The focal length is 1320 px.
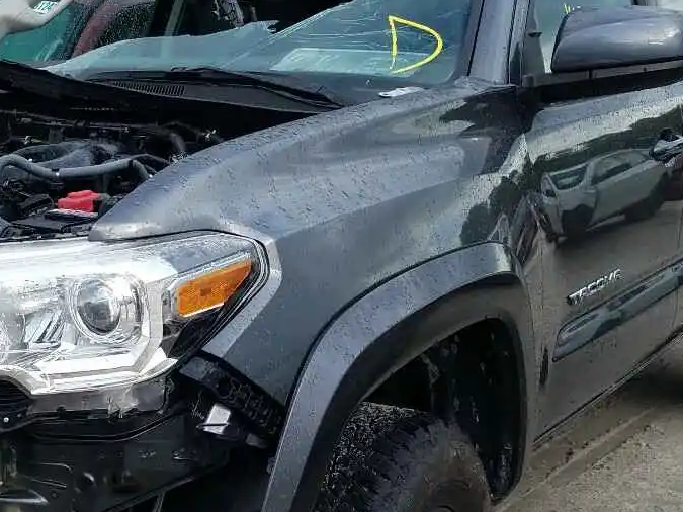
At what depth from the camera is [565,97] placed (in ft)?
10.6

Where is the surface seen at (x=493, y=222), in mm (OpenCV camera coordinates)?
(313, -69, 2830)

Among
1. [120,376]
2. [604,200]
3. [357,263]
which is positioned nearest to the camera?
[120,376]

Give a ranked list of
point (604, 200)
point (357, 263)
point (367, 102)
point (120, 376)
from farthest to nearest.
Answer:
point (604, 200)
point (367, 102)
point (357, 263)
point (120, 376)

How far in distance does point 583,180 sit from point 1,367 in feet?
5.82

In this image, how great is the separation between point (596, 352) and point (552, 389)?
1.12 feet

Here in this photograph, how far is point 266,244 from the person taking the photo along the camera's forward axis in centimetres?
220

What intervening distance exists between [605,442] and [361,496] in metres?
3.16

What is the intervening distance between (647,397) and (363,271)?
389cm

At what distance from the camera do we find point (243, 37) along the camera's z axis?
11.2 ft

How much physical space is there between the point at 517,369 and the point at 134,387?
3.95ft

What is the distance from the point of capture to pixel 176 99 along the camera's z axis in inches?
115

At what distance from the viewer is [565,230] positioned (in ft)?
10.5

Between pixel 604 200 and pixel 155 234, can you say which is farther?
pixel 604 200

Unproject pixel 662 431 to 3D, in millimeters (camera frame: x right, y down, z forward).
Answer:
(1288, 716, 5502)

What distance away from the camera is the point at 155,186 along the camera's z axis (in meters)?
2.19

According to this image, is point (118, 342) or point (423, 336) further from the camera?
point (423, 336)

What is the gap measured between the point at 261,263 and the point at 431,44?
118 cm

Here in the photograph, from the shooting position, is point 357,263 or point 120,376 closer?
point 120,376

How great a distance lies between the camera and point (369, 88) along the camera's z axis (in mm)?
3051

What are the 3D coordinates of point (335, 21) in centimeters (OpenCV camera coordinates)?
(-2, -58, 335)

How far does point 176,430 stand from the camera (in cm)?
203

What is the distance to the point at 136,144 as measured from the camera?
2.92 meters
